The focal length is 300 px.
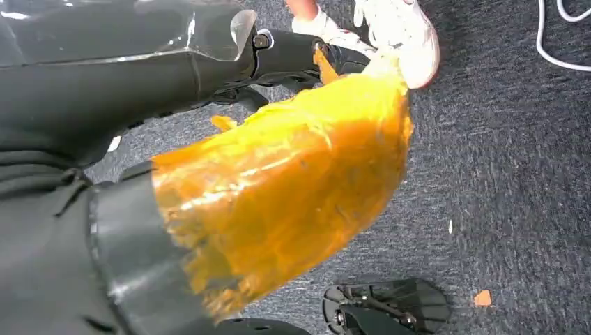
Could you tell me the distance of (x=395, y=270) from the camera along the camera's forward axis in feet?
2.077

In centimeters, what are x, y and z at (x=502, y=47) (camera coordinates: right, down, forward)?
(41.7, -25.2, 60.9)

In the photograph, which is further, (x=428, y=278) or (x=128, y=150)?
(x=128, y=150)

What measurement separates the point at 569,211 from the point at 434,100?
321 mm

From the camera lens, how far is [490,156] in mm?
592

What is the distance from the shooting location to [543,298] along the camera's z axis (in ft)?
1.706

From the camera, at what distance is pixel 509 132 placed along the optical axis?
583mm

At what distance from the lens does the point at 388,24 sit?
553 mm

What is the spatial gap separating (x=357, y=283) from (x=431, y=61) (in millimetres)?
483

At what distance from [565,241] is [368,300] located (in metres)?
0.366

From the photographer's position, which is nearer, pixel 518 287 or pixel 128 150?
pixel 518 287

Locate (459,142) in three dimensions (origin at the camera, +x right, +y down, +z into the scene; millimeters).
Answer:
(333, -57, 622)

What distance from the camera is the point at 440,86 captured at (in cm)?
65.7

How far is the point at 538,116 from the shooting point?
1.849 ft

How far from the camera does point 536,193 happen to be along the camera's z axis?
0.550m

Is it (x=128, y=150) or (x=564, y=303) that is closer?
(x=564, y=303)

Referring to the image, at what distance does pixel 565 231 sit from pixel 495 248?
115mm

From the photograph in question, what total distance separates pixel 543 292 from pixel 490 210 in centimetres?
16.0

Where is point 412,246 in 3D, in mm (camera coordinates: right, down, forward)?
(237, 162, 628)

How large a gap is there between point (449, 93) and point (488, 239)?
31.2cm

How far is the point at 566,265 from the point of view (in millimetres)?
515
